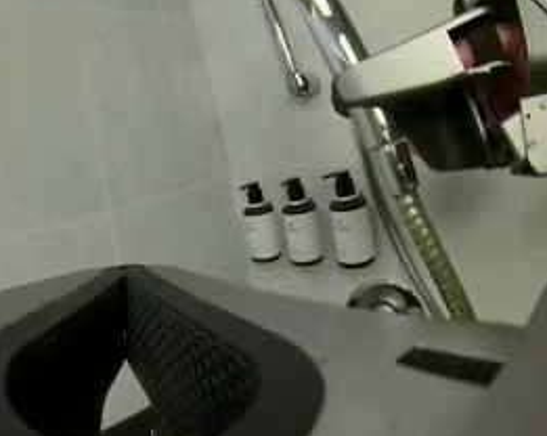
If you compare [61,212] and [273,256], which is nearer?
[61,212]

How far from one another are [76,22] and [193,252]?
525 mm

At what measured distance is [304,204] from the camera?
0.628 metres

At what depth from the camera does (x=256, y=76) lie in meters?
0.650

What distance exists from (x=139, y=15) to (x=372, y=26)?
0.461 meters

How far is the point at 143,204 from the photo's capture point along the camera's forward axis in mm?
566

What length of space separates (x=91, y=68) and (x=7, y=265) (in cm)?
37.2

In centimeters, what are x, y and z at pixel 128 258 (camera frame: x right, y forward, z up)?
(-24.5, 54.6, -8.4)

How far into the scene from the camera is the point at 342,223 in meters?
0.578

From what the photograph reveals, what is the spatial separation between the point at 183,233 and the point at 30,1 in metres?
0.546

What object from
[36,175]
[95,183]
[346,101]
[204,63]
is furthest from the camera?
[204,63]

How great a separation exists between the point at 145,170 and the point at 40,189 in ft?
0.679

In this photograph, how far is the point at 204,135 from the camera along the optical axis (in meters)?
0.696

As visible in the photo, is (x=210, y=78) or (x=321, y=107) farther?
(x=210, y=78)

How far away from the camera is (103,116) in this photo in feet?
1.587

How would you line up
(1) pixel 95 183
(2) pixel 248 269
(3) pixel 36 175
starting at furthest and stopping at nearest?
1. (2) pixel 248 269
2. (1) pixel 95 183
3. (3) pixel 36 175

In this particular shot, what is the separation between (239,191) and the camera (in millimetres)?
771

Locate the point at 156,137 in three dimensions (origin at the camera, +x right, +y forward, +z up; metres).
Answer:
(-0.221, 0.584, 0.151)

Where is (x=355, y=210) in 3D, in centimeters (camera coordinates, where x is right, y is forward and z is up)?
(13.2, 56.8, 0.9)

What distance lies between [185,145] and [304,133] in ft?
0.798

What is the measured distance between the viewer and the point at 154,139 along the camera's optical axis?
0.581 meters

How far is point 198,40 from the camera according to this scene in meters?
0.683
